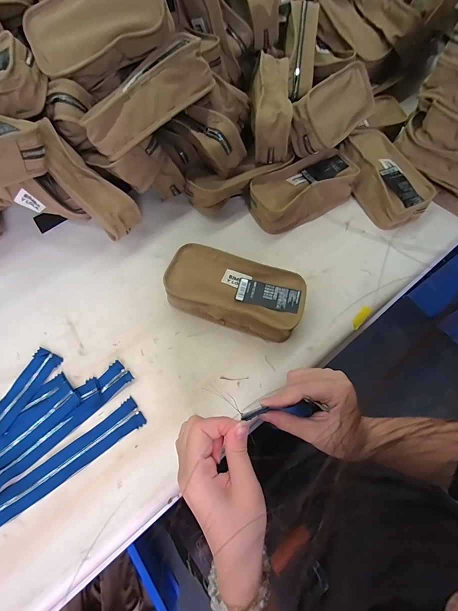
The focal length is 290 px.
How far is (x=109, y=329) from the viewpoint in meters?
0.421

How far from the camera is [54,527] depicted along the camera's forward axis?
0.318 m

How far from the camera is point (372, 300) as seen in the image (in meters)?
0.443

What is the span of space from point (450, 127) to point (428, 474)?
0.503 m

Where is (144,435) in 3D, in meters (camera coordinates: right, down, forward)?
(-0.103, 0.160, 0.361)

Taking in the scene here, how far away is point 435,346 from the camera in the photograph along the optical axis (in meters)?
1.183

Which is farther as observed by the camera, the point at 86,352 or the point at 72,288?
the point at 72,288

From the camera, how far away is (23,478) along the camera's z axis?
1.117 ft

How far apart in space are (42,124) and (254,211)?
1.077 ft

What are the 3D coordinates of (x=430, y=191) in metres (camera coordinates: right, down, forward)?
(0.328, -0.186, 0.480)

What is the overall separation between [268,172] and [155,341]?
1.061 ft

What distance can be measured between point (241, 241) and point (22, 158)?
312mm

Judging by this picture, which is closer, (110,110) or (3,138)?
(3,138)

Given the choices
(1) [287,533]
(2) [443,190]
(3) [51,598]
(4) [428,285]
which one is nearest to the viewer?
(3) [51,598]

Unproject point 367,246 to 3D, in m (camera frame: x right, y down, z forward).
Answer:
(0.227, -0.096, 0.482)

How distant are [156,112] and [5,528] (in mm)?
521

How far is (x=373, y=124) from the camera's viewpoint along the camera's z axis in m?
0.580

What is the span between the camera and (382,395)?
113.6 cm

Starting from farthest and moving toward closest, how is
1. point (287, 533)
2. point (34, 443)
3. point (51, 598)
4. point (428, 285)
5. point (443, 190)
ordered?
point (428, 285) > point (443, 190) > point (287, 533) > point (34, 443) > point (51, 598)

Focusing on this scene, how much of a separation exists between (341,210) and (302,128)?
15.1 cm

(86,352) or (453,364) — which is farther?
(453,364)

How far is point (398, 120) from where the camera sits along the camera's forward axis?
0.572 metres

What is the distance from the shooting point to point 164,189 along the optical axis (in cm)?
49.2
